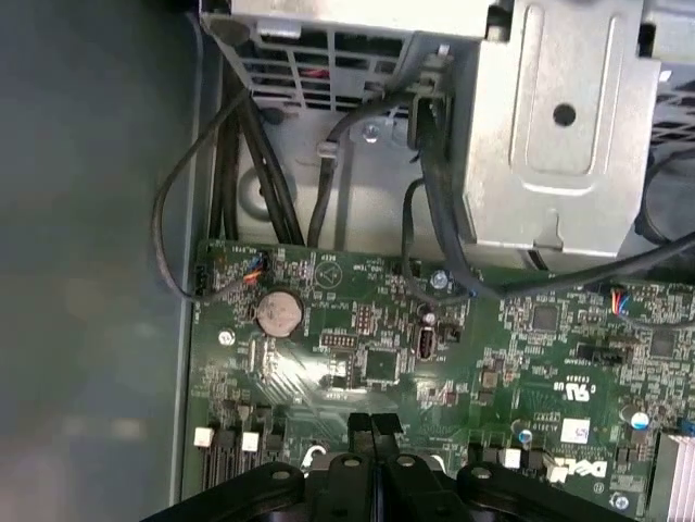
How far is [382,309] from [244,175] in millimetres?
93

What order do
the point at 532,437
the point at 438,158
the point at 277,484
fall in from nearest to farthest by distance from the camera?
the point at 277,484, the point at 438,158, the point at 532,437

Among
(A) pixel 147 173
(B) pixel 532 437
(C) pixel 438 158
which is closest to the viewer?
(C) pixel 438 158

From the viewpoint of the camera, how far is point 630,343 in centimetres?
20.3

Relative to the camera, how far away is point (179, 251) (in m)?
0.184

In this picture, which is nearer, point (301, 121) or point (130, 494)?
point (130, 494)

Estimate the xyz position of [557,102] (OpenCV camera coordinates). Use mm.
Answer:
(56, -43, 112)

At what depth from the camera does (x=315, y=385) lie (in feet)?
0.666

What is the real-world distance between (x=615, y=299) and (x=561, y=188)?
0.096m

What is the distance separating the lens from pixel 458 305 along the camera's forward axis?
0.201 meters

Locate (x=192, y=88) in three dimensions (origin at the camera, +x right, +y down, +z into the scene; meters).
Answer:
(-0.064, -0.075, 0.179)

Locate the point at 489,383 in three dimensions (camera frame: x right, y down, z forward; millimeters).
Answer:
(68, 55, 202)

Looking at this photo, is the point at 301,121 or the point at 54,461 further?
the point at 301,121

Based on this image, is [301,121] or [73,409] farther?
[301,121]

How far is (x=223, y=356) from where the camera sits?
0.201 m

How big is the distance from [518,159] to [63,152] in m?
0.114

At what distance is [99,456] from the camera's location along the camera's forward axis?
0.132 meters

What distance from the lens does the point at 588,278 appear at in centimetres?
18.9

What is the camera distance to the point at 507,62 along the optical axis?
111 millimetres

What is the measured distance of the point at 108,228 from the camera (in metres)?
0.125

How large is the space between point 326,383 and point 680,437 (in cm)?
17.0

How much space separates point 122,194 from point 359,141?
0.374 feet

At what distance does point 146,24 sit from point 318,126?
90mm
